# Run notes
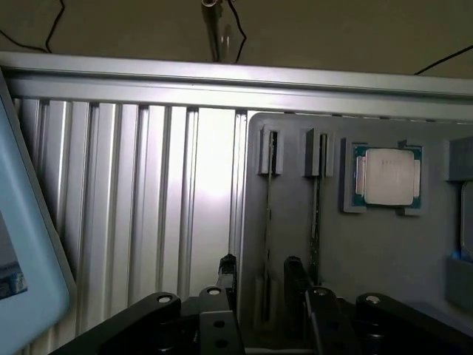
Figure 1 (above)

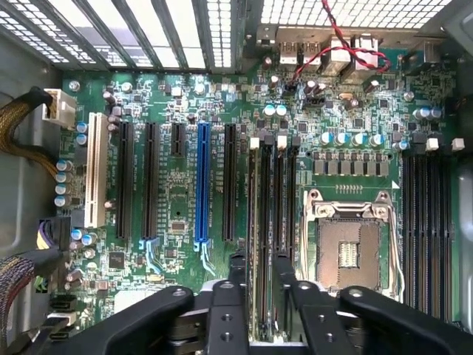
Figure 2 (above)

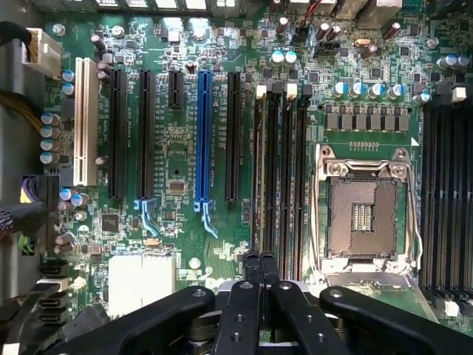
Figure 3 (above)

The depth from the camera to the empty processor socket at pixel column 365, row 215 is 0.21 meters.
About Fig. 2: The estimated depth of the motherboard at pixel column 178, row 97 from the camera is 0.23 meters.
